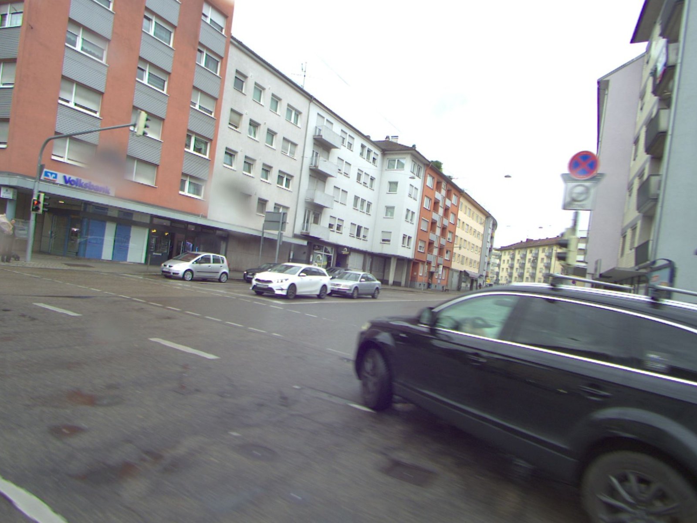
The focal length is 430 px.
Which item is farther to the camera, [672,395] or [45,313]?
[45,313]

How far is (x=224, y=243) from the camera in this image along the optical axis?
32.4 metres

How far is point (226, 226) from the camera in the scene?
1176 inches

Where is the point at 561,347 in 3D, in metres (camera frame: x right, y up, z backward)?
(1.74, -0.68, -3.62)

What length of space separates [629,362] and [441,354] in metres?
1.64

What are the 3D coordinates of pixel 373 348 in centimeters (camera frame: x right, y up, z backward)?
(32, -107, -550)

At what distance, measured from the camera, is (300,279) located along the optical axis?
18168 millimetres

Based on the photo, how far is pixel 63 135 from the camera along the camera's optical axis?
17.8m

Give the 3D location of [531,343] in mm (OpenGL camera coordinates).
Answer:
(1515, -656, -3656)

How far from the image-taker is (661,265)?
1841 centimetres

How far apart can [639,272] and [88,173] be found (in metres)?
27.0

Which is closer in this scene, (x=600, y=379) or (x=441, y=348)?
(x=600, y=379)

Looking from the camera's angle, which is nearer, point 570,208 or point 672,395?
point 672,395

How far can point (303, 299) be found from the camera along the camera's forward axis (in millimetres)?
18541

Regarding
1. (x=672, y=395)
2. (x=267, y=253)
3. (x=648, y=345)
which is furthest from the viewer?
(x=267, y=253)

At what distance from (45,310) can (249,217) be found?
26.5 metres

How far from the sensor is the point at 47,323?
6906 millimetres

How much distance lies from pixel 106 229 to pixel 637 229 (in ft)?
95.9

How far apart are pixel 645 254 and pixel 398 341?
19587 millimetres

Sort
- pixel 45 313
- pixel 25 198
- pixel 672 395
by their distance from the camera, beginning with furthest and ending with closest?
pixel 25 198, pixel 45 313, pixel 672 395

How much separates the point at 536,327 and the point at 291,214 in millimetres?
35895

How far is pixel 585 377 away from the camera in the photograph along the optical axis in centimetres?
315

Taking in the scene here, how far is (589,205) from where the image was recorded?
30.5 ft
